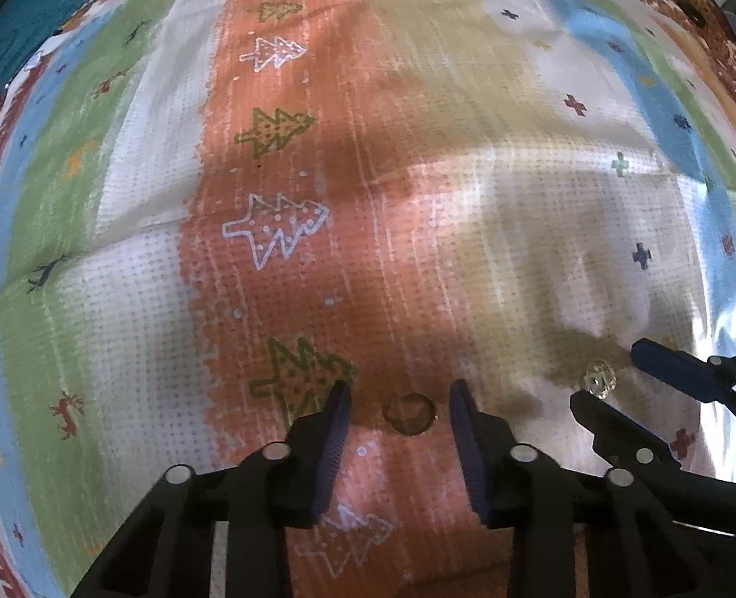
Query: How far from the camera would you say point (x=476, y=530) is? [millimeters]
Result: Roughly 115 millimeters.
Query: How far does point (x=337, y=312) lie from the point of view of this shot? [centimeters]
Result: Roughly 13.4 centimeters.
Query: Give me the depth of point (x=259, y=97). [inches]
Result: Roughly 6.1 inches.
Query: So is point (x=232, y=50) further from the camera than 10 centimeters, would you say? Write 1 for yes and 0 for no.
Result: 1
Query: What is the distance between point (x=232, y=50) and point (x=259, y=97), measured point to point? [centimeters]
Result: Roughly 6.1 centimeters.
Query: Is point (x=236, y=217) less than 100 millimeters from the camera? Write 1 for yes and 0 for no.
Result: 0
